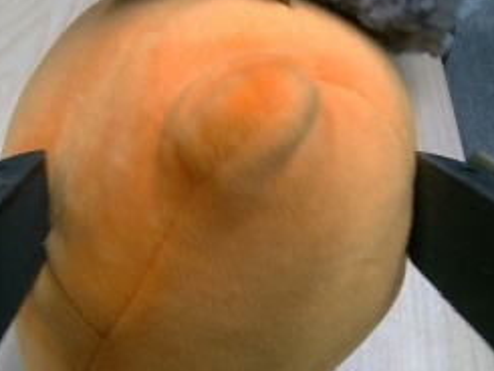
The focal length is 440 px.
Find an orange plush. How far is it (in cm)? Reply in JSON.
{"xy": [212, 109], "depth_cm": 6.9}
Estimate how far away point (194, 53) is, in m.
0.089
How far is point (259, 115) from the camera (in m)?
0.067
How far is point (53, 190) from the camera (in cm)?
9.0
